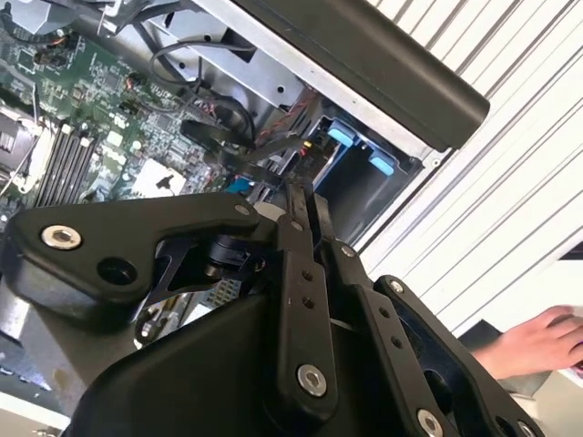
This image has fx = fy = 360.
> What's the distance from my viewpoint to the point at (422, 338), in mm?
104
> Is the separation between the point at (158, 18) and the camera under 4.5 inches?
No.
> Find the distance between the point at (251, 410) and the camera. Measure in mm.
63
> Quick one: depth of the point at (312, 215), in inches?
5.8
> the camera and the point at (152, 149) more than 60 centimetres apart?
No.
